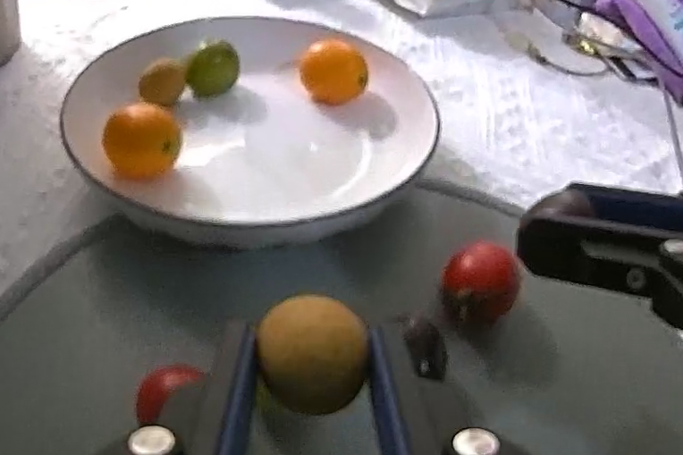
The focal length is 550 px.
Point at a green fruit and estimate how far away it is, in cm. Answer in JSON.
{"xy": [215, 64], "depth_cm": 27.6}
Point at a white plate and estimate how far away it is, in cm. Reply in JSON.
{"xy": [274, 165], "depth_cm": 25.4}
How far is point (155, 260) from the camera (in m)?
0.214
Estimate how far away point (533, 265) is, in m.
0.150
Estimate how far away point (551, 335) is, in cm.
20.5
